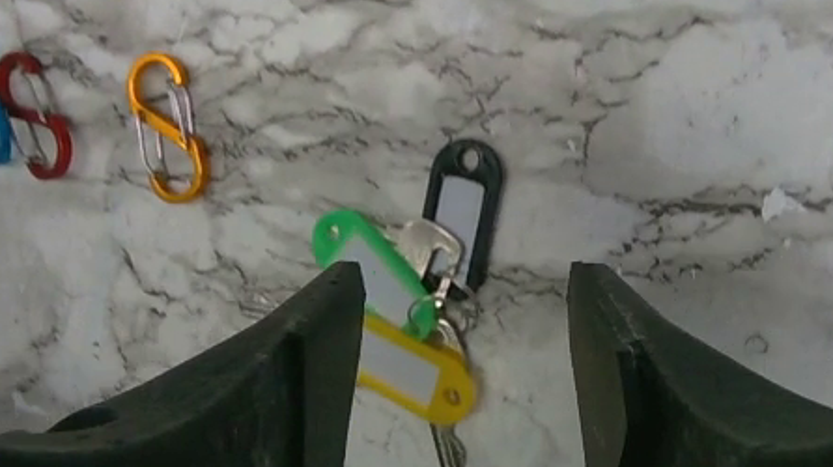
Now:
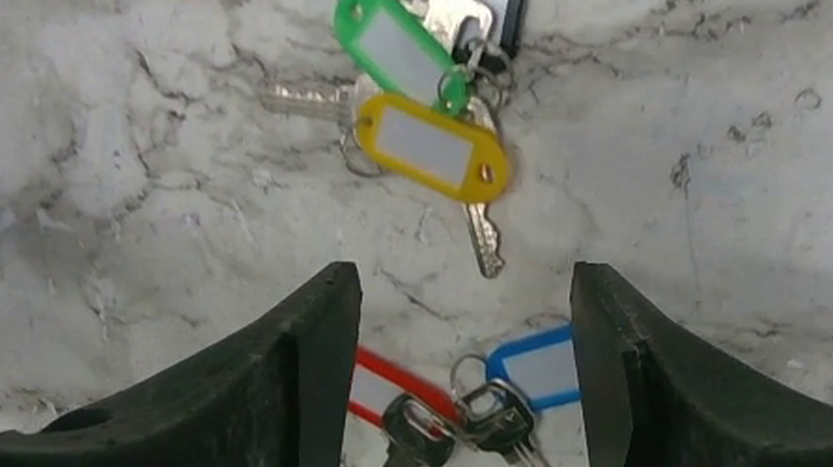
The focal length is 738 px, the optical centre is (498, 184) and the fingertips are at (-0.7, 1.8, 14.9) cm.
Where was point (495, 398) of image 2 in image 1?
out of view
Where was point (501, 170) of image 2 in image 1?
[467, 393]
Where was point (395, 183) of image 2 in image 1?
[365, 395]
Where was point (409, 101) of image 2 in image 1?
[381, 322]
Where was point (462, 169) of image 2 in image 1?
[429, 390]
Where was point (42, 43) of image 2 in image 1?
[31, 234]
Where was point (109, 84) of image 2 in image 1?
[93, 278]
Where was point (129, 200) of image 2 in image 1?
[106, 390]
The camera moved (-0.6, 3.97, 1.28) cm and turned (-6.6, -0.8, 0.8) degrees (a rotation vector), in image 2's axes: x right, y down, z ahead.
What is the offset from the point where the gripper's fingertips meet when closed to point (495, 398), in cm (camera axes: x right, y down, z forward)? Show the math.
Same point in image 1: out of view, so can't triangulate
Depth by eye: about 22.1 cm
Right of the camera = (x - centre x) * depth / focal length = (495 - 498) * 22.1 / 738 = -0.1 cm
Down from the camera = (y - centre y) * depth / focal length = (398 - 184) * 22.1 / 738 = 6.4 cm
Offset = (right, down, depth) - fingertips = (-0.1, 6.4, 22.1) - (-0.7, 1.8, 14.9) = (0.6, 4.6, 7.2) cm
If I closed now, would that point be between the fingertips? no
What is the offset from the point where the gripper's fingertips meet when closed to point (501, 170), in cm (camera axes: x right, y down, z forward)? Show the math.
Same point in image 1: (467, 393)
Lens distortion: small
With the camera's turn undone = (467, 393) rotated by (6.6, 0.8, -0.8) degrees = (480, 304)
Parallax in y = 304 - 170 = 134 px
Pixels from centre = 304 - 184 = 120 px
Depth = (focal length * move down - pixels from centre * move ahead) / parallax = (738 * 3.97 - 120 * 1.28) / 134 = (2929.86 - 153.6) / 134 = 2776.26 / 134 = 20.7 cm
Right of the camera = (x - centre x) * depth / focal length = (501 - 498) * 20.7 / 738 = 0.1 cm
Down from the camera = (y - centre y) * depth / focal length = (170 - 184) * 20.7 / 738 = -0.4 cm
Offset = (right, down, depth) - fingertips = (0.1, -0.4, 20.7) - (-0.7, 1.8, 14.9) = (0.8, -2.2, 5.8) cm
If I closed now, would that point be between the fingertips? no
